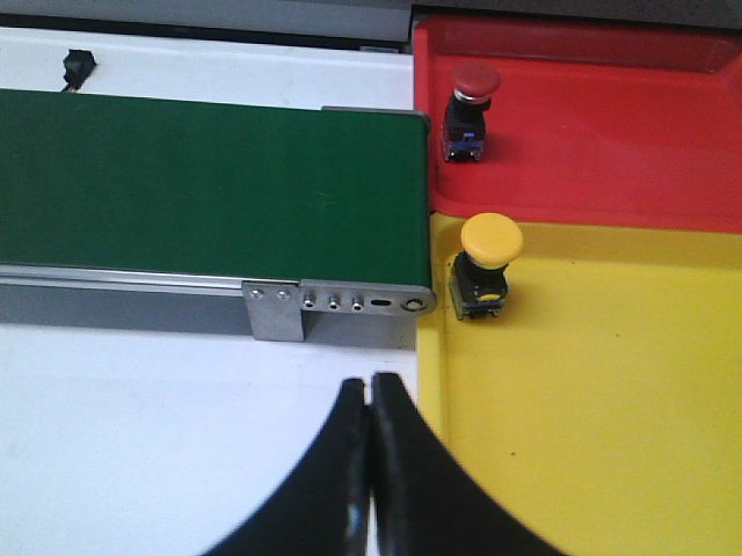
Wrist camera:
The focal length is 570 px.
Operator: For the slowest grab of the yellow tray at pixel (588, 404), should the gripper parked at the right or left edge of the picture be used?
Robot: Left
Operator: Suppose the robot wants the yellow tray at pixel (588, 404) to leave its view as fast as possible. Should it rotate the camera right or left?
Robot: Left
